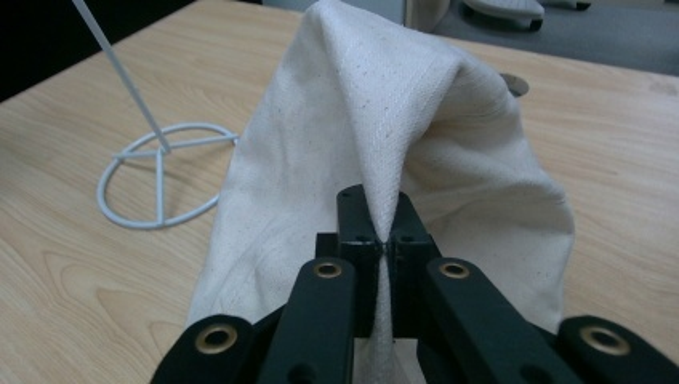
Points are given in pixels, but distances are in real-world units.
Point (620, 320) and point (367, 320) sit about 22 centimetres from each other.
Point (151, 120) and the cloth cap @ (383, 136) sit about 25 centimetres from each other.
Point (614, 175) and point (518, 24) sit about 172 centimetres from each other.
